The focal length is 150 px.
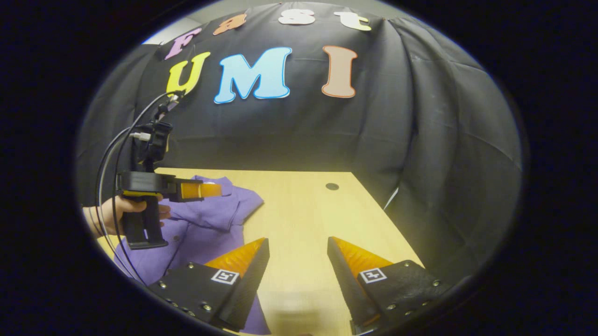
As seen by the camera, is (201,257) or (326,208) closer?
(201,257)

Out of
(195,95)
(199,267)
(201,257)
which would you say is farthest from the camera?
(195,95)

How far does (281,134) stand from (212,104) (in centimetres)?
37.4

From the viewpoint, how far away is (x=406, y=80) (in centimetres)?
43.9

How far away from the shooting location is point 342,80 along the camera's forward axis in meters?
0.511

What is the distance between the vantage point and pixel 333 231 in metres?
0.362

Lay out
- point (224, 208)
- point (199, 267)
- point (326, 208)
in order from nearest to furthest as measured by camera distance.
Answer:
point (199, 267) < point (224, 208) < point (326, 208)

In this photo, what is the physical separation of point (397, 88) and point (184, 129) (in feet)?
3.507

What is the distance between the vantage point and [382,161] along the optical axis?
2.075 ft

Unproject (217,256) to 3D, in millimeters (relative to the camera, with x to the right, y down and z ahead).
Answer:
(-186, 218, 250)

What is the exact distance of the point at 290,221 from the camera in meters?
0.396

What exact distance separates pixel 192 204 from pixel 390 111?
0.866 m

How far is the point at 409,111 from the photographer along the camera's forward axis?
493 mm

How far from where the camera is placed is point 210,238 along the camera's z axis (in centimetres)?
29.4

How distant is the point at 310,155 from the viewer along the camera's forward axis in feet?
2.239

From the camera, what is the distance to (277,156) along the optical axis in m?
0.673

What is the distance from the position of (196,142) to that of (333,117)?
671 mm

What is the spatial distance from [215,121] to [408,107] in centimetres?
89.2

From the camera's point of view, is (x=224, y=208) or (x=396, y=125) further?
(x=396, y=125)

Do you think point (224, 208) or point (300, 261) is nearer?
point (300, 261)

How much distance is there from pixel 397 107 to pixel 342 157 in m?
0.391

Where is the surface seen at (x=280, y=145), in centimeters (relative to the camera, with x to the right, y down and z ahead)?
(-8.4, -13.4, 64.8)

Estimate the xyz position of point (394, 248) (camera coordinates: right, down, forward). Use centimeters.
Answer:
(24.8, 22.5, 28.5)
